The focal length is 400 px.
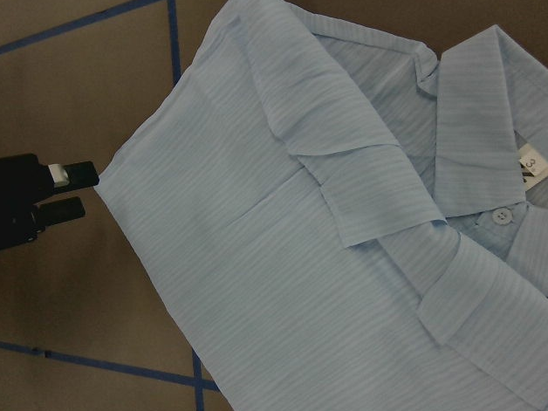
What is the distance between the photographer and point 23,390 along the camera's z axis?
0.537 m

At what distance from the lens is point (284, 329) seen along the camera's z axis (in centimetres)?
36.1

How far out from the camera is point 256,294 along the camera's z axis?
0.369m

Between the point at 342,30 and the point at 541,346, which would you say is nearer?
the point at 541,346

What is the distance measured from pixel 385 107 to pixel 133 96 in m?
0.255

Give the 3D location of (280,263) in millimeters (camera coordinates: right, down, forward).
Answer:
(6, 51, 359)

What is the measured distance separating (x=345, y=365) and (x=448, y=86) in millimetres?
234

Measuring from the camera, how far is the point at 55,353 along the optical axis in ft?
1.648

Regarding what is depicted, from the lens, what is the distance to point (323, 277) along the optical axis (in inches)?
13.54

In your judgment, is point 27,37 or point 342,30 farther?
point 27,37

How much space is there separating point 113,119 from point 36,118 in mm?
129

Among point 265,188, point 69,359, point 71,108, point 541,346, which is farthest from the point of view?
point 69,359

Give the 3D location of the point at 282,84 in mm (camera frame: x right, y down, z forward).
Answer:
(7, -103, 342)

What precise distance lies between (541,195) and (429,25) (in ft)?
0.475

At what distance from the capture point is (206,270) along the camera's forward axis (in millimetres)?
392

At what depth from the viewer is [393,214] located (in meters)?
0.298

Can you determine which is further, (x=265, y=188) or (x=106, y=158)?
(x=106, y=158)

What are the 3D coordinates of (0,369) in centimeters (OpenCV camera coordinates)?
(-37.6, 22.6, 55.5)

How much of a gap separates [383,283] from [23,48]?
0.495 meters

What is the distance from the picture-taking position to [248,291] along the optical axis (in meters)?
0.372

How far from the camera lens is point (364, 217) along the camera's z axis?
31.2 cm

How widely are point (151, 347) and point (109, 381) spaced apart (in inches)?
3.23

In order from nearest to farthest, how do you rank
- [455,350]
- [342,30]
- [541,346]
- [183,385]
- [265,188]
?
[541,346] → [455,350] → [342,30] → [265,188] → [183,385]
